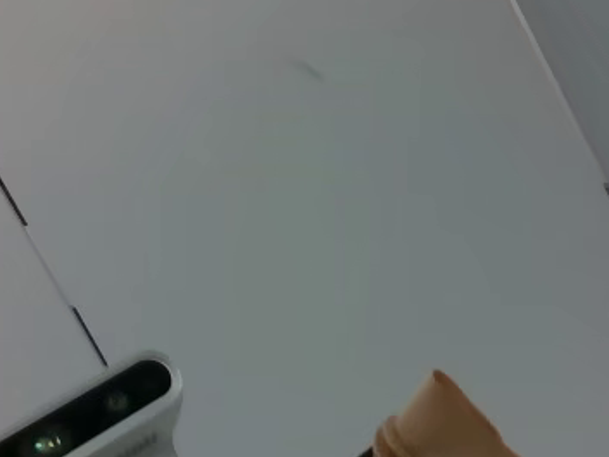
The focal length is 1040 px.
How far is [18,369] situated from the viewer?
76.4 cm

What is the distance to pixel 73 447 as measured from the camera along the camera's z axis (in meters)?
0.365

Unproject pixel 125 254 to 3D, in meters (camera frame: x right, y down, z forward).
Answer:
(-0.133, 0.019, 0.782)

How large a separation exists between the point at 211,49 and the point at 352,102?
0.378 feet

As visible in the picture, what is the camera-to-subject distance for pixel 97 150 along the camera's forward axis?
78.4 cm

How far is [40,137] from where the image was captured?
778 mm

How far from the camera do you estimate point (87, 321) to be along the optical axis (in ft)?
2.539

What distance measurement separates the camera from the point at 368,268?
2.669ft

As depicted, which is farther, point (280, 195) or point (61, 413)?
point (280, 195)

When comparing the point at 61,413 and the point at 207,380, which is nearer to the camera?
the point at 61,413

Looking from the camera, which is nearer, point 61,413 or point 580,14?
point 61,413

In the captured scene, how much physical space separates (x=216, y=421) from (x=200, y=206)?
0.164m

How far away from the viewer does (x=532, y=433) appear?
827 mm

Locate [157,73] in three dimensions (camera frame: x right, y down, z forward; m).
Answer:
(-0.109, -0.116, 0.795)

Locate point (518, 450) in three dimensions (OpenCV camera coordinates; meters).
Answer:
(0.171, 0.178, 0.824)

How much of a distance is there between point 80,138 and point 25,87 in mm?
53

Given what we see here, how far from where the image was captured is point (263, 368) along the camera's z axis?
795 mm

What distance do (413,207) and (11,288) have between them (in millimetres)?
309

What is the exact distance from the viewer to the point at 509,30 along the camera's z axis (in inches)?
33.20

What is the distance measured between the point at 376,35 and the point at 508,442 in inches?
13.35

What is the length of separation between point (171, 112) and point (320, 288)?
17.4 cm
